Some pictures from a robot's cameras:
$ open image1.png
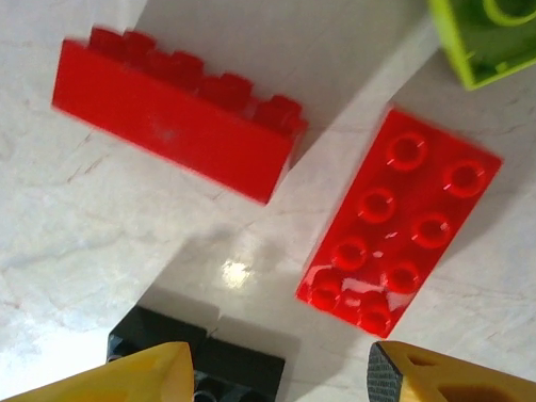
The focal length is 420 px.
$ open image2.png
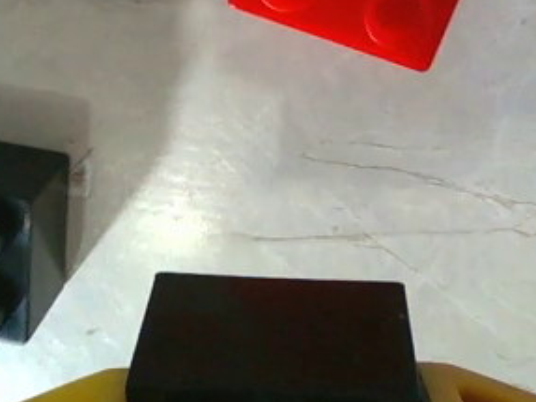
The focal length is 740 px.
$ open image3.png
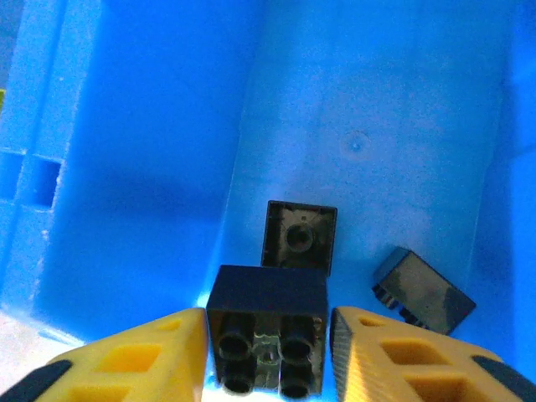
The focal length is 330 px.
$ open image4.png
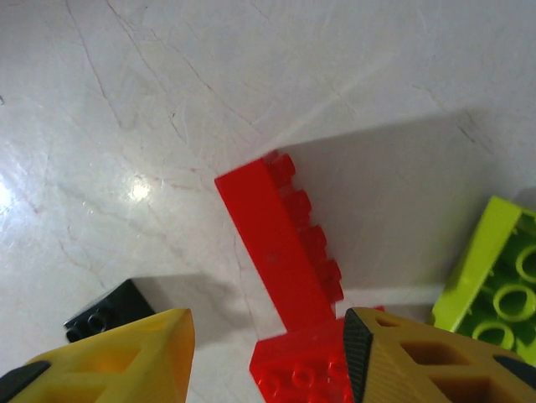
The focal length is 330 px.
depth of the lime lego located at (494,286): 116 millimeters
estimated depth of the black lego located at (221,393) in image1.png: 148 millimeters
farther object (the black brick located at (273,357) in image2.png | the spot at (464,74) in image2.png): The spot at (464,74) in image2.png
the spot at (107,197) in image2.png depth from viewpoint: 144 millimeters
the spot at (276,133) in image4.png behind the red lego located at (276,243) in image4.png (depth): 22 millimeters
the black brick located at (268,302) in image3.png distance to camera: 85 millimeters
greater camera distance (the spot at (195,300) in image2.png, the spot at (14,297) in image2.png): The spot at (14,297) in image2.png
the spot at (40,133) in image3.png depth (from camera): 81 millimeters
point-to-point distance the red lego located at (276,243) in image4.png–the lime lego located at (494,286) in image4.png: 79 millimeters
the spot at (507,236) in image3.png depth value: 135 millimeters
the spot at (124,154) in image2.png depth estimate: 140 millimeters
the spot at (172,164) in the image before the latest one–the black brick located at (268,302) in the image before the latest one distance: 67 millimeters
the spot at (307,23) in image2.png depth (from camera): 102 millimeters
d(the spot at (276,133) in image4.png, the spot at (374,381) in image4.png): 95 millimeters
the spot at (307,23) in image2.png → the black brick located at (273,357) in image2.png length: 46 millimeters
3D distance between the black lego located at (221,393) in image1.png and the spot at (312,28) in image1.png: 125 millimeters
